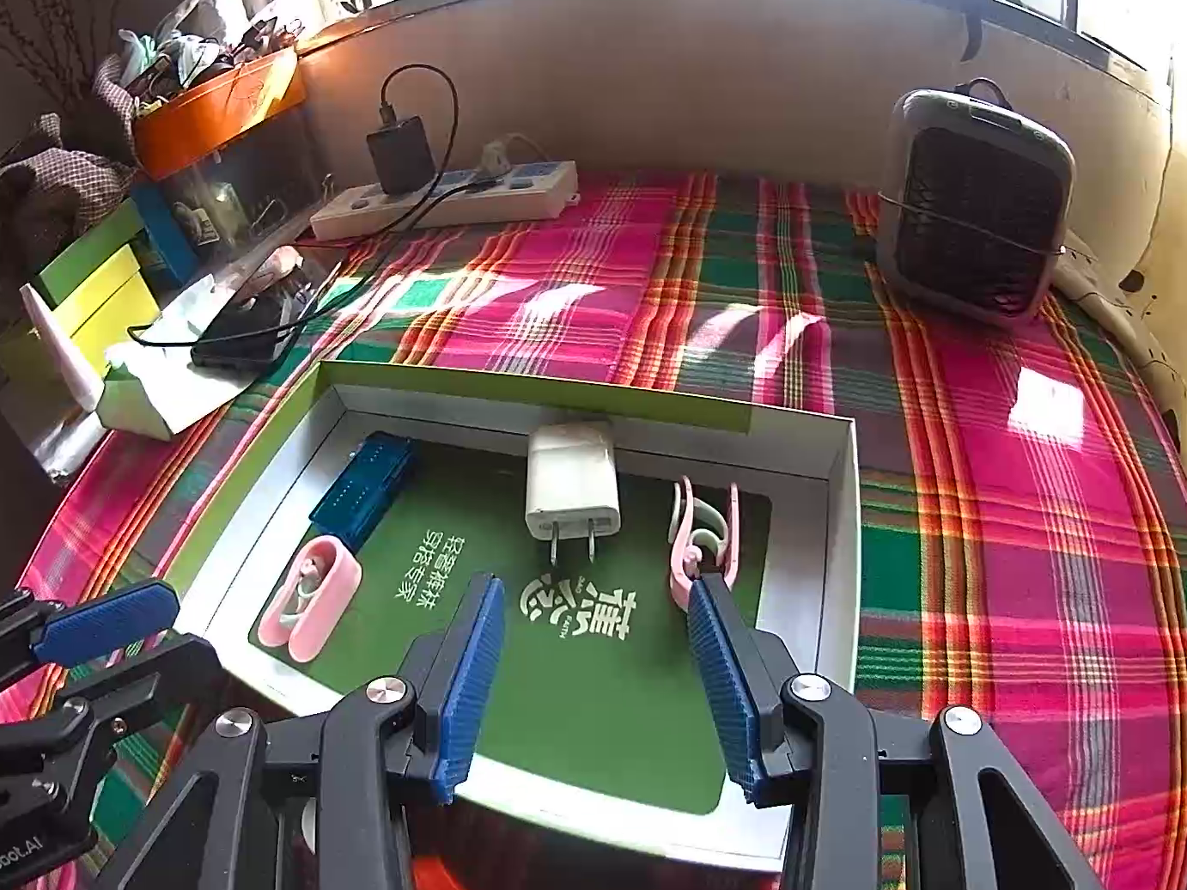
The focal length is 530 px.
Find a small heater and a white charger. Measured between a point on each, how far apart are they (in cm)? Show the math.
Small heater: at (979, 183), depth ≈ 19.9 cm
White charger: at (574, 485), depth ≈ 18.5 cm
Gap in the image plane ≈ 26.7 cm
Depth gap = 19.9 - 18.5 = 1.4 cm
Total distance = √(gap in the image plane² + depth gap²) = √(26.7² + 1.4²) = 26.7 cm
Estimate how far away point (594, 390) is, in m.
0.199
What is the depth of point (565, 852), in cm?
12.4
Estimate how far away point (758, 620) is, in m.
0.165
